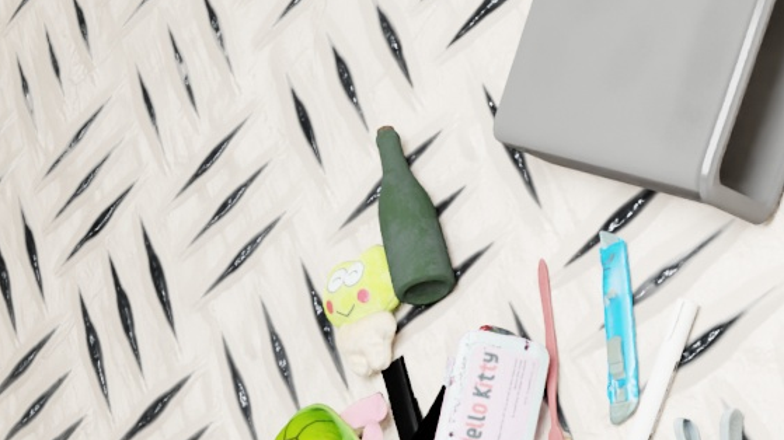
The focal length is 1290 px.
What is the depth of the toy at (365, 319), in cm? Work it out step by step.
Opposite edges: (345, 261), (378, 374)
True span across the view ≈ 10.7 cm
Apparent span = √((378 − 345)² + (374 − 261)²) = 118 px
Distance from the camera = focal length × true span / apparent span = 1290 × 10.7 / 118 = 117.0 cm
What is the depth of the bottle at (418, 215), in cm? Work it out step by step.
Opposite edges: (382, 126), (429, 306)
True span across the view ≈ 16.6 cm
Apparent span = √((429 − 382)² + (306 − 126)²) = 186 px
Distance from the camera = focal length × true span / apparent span = 1290 × 16.6 / 186 = 115.1 cm
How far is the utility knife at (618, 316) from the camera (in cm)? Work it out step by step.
Opposite edges: (614, 234), (626, 421)
True span across the view ≈ 14.8 cm
Apparent span = √((626 − 614)² + (421 − 234)²) = 187 px
Distance from the camera = focal length × true span / apparent span = 1290 × 14.8 / 187 = 102.1 cm
